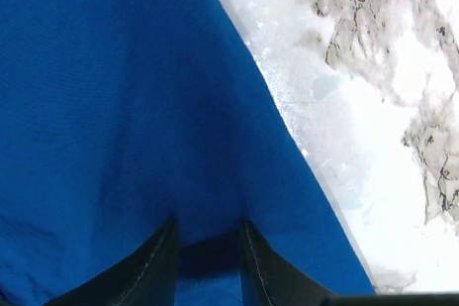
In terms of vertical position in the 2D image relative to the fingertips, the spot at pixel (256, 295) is further down.
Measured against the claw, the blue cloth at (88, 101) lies left.
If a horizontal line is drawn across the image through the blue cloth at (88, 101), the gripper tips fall below it.
